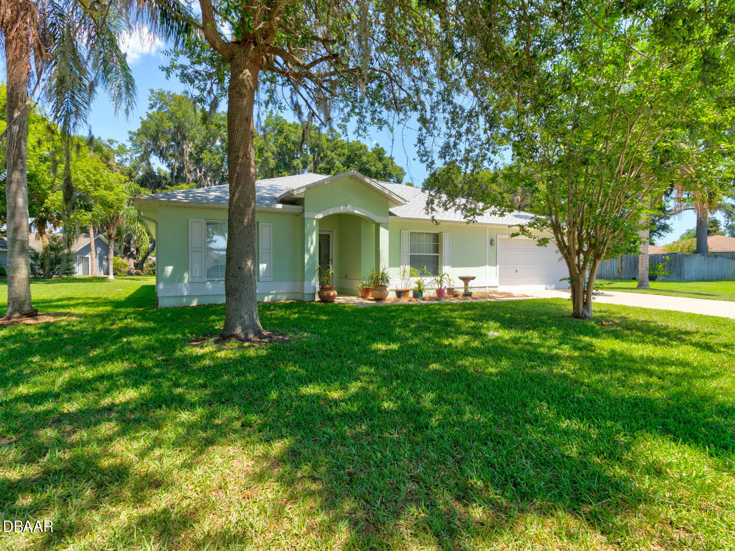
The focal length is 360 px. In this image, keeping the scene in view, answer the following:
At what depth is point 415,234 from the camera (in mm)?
13180

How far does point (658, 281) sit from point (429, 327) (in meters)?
23.9

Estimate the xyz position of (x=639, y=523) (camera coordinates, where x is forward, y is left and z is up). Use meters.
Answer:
(1.96, -1.47, -1.34)

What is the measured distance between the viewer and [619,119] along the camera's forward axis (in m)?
6.63

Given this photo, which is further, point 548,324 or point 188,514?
point 548,324

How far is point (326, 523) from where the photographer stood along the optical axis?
195cm

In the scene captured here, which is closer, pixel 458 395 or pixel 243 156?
pixel 458 395

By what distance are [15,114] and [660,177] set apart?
11.9 metres

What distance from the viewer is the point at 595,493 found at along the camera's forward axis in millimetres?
2203

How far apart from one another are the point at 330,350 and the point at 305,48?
648 cm

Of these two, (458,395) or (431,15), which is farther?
(431,15)

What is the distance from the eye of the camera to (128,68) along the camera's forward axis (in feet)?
22.6

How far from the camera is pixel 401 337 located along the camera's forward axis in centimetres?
617

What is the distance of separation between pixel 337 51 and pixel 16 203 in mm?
7007

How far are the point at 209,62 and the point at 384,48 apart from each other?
4.25 m

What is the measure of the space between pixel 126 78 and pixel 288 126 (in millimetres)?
20037

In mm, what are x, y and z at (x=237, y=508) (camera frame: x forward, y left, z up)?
(2042, 737, -1323)

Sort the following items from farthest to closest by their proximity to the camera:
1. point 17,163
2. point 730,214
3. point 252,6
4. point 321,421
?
1. point 730,214
2. point 17,163
3. point 252,6
4. point 321,421

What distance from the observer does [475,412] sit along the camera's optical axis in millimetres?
3256

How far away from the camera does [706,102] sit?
565cm

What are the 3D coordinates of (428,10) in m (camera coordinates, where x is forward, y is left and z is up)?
(5.95, -1.01, 4.36)

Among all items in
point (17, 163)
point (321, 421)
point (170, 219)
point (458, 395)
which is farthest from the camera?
point (170, 219)

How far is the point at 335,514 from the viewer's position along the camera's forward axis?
2.02m
